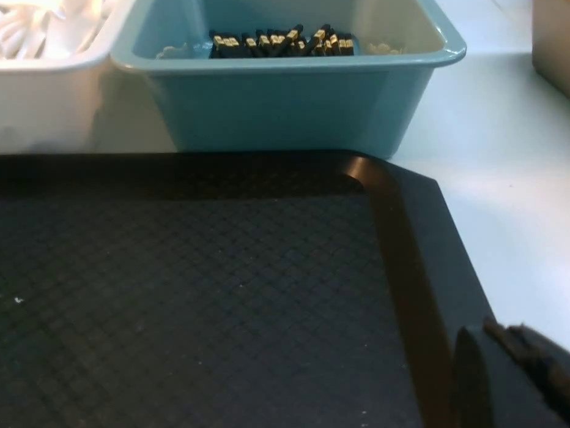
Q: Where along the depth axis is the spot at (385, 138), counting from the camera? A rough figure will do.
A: ~43 centimeters
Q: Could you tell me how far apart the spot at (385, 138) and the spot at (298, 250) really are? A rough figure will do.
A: ~14 centimeters
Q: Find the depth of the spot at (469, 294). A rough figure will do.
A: ~29 centimeters
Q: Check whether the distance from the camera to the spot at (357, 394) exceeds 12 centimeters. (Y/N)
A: Y
